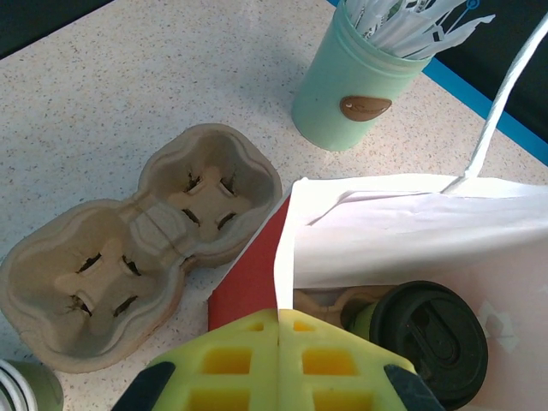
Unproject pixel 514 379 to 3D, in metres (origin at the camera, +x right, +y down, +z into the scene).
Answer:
(0.170, 0.124, 0.234)

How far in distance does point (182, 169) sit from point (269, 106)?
19.5cm

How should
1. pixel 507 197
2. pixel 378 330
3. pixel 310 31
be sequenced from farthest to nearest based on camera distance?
pixel 310 31, pixel 378 330, pixel 507 197

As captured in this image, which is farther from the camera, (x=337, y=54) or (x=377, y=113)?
(x=377, y=113)

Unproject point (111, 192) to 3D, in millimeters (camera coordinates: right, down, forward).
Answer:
(-168, -13, 343)

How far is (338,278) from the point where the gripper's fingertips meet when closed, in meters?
0.190

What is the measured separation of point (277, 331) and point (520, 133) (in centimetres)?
65.8

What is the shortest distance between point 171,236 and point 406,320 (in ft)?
0.587

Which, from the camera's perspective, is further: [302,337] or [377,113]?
[377,113]

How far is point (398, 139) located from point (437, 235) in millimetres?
330

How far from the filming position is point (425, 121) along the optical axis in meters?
0.504

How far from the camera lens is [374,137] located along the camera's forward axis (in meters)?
0.465

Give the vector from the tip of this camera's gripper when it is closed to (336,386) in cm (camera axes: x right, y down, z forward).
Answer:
(1.0, -0.3, -3.6)

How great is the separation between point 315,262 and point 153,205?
0.132 m

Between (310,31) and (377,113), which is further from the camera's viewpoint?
(310,31)

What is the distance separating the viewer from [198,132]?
285 millimetres

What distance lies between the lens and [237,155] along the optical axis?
0.291 meters

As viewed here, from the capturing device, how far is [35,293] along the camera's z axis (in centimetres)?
22.9

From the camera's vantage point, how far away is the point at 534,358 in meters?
0.222

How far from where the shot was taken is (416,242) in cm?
19.1

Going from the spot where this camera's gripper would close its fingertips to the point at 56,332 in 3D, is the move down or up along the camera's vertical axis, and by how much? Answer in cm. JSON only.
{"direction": "down", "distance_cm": 5.0}

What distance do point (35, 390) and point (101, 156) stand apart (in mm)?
231

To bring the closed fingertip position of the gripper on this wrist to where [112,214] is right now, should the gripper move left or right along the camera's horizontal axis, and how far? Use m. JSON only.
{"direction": "left", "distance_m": 0.123}

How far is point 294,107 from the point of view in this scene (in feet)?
1.405

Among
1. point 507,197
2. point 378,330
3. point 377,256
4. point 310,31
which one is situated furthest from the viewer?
point 310,31

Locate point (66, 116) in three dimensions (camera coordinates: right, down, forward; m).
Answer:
(-0.227, -0.096, 0.360)

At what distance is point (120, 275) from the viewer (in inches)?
10.58
